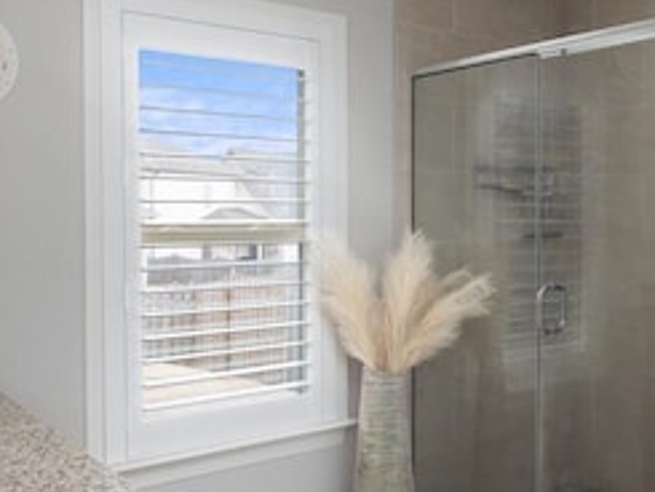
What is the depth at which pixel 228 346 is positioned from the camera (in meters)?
3.18

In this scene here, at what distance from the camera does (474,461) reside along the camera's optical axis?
3.35 m

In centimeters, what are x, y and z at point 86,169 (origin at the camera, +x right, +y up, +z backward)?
(-70, 22, -294)

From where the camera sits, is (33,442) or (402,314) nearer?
(33,442)

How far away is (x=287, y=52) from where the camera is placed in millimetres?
3275

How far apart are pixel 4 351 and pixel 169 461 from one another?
0.61m

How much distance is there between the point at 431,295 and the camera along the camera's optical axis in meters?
3.21

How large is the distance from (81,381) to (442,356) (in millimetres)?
1320

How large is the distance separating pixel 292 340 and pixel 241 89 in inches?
35.2

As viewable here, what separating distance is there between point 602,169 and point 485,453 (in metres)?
1.17

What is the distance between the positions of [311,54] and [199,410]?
1313 mm

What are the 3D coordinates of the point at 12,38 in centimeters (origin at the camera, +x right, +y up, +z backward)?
(-87, 58, -285)

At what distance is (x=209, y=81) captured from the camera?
3.14 metres

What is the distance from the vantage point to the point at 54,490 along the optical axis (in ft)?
5.07

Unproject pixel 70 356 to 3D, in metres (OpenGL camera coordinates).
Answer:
(-0.76, -0.35, -2.91)

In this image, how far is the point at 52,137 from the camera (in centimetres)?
290

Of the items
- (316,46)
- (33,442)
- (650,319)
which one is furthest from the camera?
(316,46)

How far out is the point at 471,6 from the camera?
3.73 metres

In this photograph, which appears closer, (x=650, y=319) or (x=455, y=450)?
(x=650, y=319)

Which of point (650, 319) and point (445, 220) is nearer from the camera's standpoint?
point (650, 319)

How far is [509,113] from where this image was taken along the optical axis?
321cm

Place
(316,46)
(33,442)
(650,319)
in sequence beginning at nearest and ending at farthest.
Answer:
(33,442) < (650,319) < (316,46)

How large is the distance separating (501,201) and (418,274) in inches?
16.8
